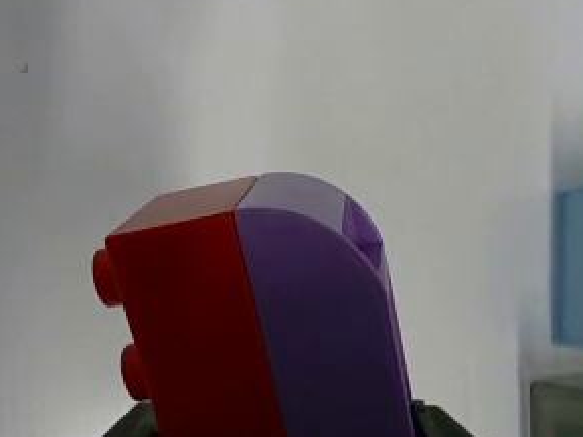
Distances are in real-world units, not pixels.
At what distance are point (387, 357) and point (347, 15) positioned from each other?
26.2cm

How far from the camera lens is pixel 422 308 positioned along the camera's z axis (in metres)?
0.351

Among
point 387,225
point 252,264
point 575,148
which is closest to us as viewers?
point 252,264

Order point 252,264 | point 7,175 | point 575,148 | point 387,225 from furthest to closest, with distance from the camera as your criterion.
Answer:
1. point 575,148
2. point 387,225
3. point 7,175
4. point 252,264

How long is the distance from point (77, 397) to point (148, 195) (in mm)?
85

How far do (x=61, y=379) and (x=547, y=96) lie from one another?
0.250 metres

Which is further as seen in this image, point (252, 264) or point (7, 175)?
point (7, 175)

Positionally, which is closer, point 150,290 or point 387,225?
point 150,290

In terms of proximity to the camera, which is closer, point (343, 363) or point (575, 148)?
point (343, 363)

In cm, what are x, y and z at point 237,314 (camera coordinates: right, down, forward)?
(-0.8, 1.4, 11.2)

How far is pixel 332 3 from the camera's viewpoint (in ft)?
1.149

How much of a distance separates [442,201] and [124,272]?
261 millimetres

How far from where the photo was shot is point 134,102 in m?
0.325

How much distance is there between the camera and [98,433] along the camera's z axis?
31.0 cm

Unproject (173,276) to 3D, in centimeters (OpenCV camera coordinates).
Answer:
(-1.7, 0.8, 11.1)

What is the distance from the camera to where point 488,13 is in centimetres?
37.0

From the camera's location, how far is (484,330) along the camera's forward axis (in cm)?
35.8

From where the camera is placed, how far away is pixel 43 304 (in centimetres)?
30.9

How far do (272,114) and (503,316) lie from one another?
138mm

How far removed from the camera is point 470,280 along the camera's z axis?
358 mm

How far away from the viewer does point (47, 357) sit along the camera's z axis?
0.307 meters

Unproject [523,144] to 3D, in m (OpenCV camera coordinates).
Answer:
(0.106, -0.033, 0.370)

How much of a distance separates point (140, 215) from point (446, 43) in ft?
0.882
